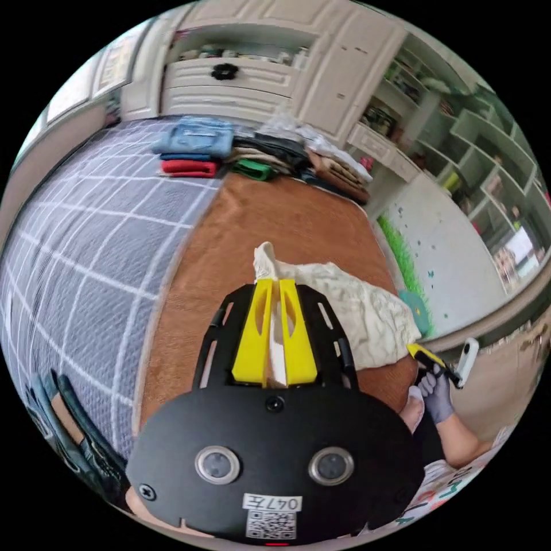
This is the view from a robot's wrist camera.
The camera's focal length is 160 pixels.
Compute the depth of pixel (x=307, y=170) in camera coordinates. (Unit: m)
0.813

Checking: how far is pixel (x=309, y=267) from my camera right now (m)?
0.518

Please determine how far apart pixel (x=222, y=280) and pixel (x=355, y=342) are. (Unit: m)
0.431

